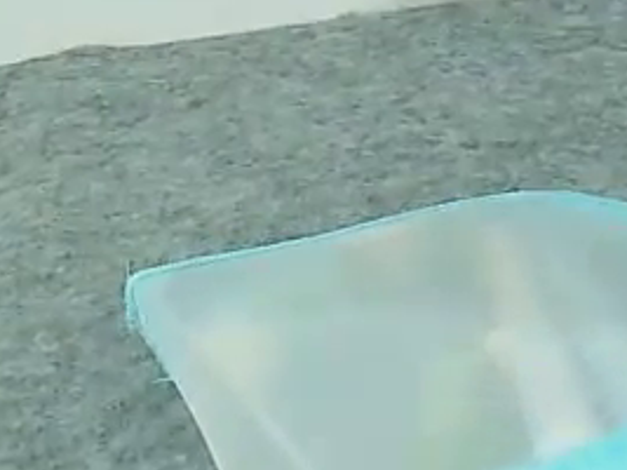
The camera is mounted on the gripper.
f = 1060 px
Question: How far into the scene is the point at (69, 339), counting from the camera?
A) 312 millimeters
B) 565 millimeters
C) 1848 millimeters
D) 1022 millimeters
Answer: A

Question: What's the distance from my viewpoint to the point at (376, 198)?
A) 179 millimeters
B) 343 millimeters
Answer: B

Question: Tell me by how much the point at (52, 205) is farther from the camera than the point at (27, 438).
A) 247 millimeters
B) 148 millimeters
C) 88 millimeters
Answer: C

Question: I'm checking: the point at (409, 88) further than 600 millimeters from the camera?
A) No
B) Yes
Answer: A

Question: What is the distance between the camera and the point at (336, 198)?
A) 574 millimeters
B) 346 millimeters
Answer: B

